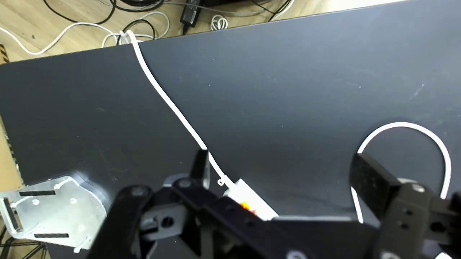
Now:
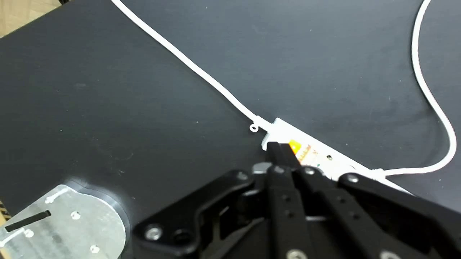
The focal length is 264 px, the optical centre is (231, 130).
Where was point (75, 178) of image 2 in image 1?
[79, 172]
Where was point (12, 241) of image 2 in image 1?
[22, 204]
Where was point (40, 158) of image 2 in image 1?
[57, 151]
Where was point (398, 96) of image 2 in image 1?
[334, 192]
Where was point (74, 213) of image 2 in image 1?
[73, 198]
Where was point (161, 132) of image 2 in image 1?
[152, 162]
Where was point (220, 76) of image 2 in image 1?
[207, 136]
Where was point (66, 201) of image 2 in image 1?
[69, 189]
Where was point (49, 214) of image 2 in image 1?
[53, 193]
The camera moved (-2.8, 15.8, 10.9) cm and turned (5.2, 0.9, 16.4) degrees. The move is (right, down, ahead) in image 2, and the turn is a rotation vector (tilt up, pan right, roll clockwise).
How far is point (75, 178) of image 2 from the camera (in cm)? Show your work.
In image 1: (79, 172)
Lens distortion: small
Corrected for the turn = (79, 172) rotated by (-5.2, -0.9, -16.4) degrees = (92, 241)
Disparity in y = 241 - 178 = 63 px
Pixels from centre = 241 - 130 = 111 px
Depth = (focal length * move down - pixels from centre * move ahead) / disparity = (264 * 15.8 - 111 * 10.9) / 63 = (4171.2 - 1209.9) / 63 = 2961.3 / 63 = 47.0 cm
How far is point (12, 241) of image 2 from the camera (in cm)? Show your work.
In image 1: (22, 204)
Lens distortion: small
Corrected for the turn = (22, 204) rotated by (-5.2, -0.9, -16.4) degrees = (41, 292)
Disparity in y = 292 - 241 = 51 px
Pixels from centre = 292 - 130 = 162 px
Depth = (focal length * move down - pixels from centre * move ahead) / disparity = (264 * 15.8 - 162 * 10.9) / 51 = (4171.2 - 1765.8) / 51 = 2405.4 / 51 = 47.2 cm
